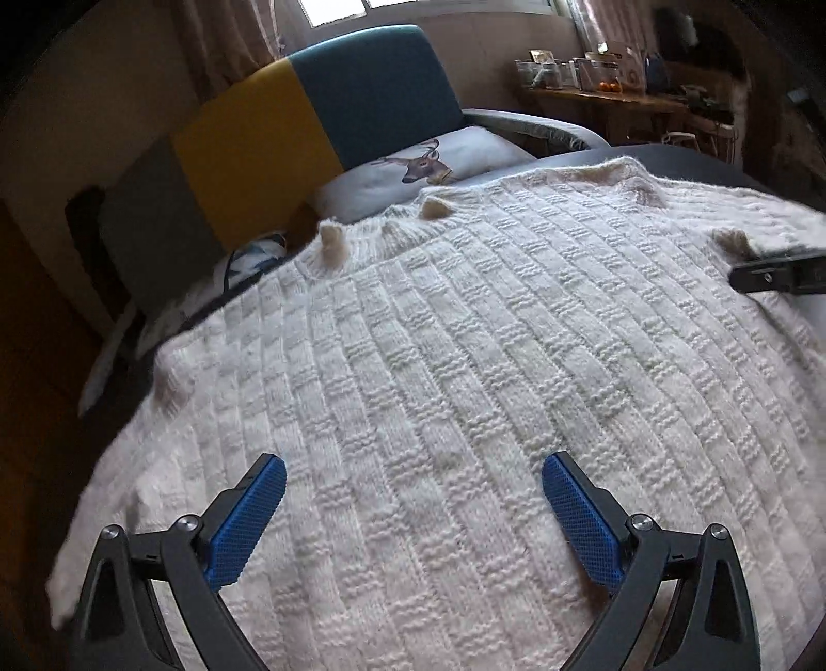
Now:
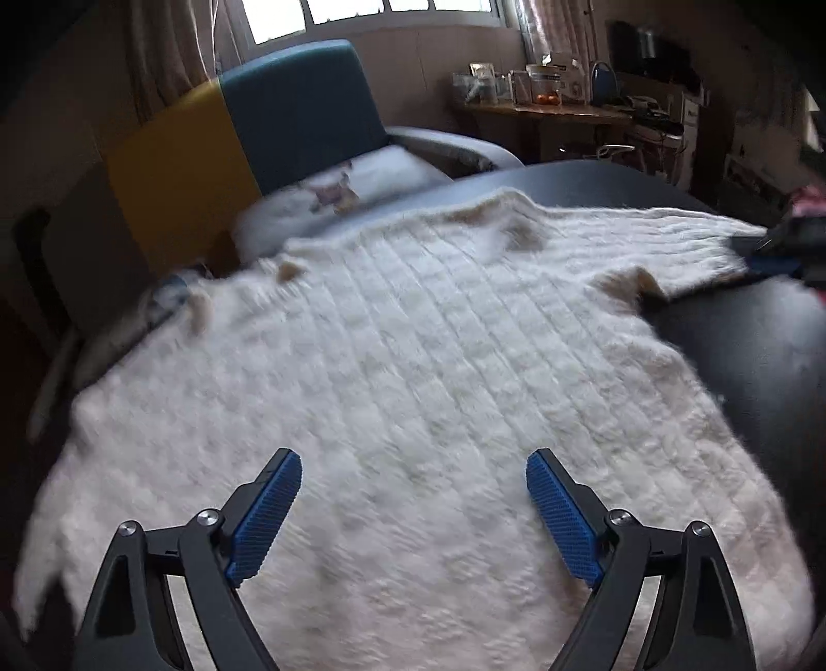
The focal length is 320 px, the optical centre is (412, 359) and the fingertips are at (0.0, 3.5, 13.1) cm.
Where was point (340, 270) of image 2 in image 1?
[491, 213]
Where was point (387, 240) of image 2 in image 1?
[529, 189]
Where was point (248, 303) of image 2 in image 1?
[396, 236]
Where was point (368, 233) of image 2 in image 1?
[509, 182]
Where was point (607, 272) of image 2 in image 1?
[721, 228]
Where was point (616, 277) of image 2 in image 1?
[728, 234]
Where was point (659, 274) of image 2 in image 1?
[752, 239]
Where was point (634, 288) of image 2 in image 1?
[740, 245]
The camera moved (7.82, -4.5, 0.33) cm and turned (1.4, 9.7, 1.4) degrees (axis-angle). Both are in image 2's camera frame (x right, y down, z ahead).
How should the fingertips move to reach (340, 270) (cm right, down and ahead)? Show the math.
Match in image 1: (491, 213)
Lens distortion: too large to triangulate
Depth by eye ≈ 24.0 cm
Right of the camera ≈ -5.6 cm
Down from the camera ≈ -7.0 cm
Offset = (right, down, depth) - fingertips = (-5.6, -7.0, 24.0) - (0.0, 3.5, 13.1) = (-5.6, -10.5, 10.9) cm
Between the fingers? no
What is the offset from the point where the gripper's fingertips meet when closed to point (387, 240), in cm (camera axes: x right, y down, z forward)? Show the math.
Match in image 1: (529, 189)
Lens distortion: too large to triangulate
Depth by eye ≈ 25.5 cm
Right of the camera ≈ -2.1 cm
Down from the camera ≈ -10.0 cm
Offset = (right, down, depth) - fingertips = (-2.1, -10.0, 25.5) - (0.0, 3.5, 13.1) = (-2.1, -13.5, 12.4) cm
Between the fingers? no
